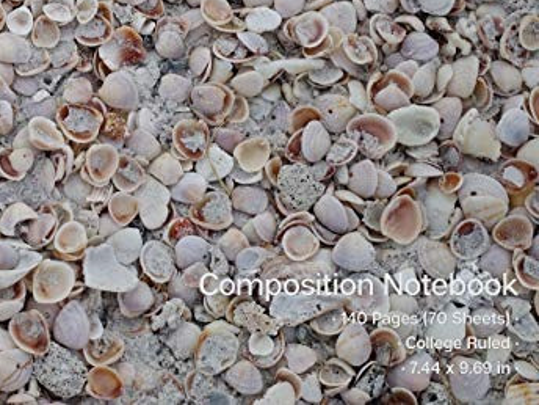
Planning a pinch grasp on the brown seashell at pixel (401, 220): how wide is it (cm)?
2.6
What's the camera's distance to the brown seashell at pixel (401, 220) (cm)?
96.7
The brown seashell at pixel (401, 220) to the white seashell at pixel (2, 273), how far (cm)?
21.6
